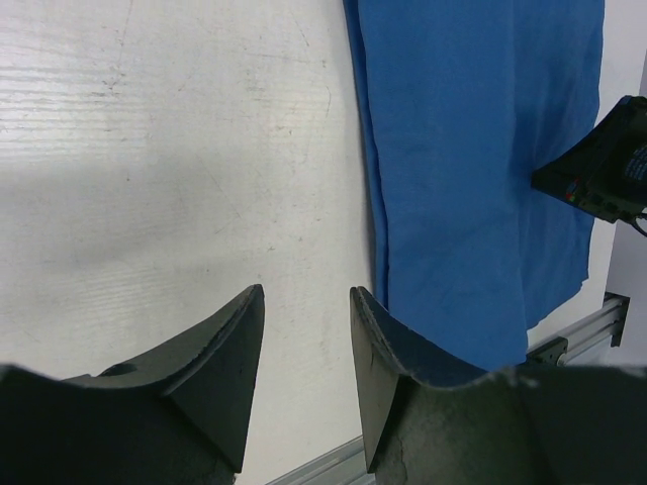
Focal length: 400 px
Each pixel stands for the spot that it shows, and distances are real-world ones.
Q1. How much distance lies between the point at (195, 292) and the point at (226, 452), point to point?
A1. ~16.2 centimeters

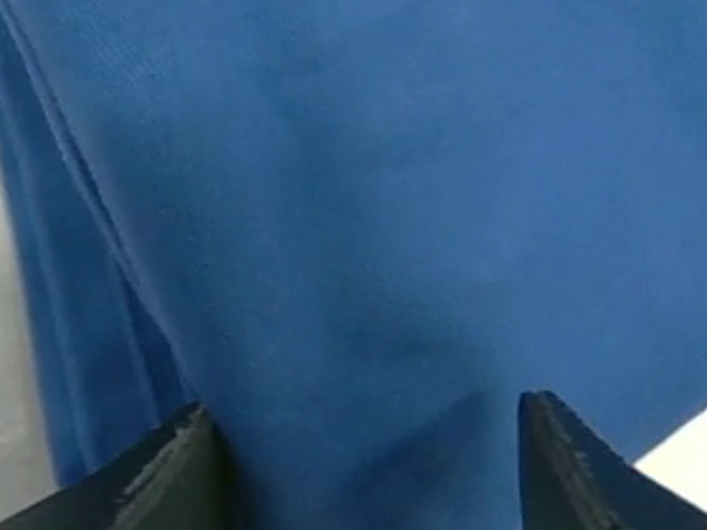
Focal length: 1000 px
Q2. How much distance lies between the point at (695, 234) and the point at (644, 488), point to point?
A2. ~12.1 centimeters

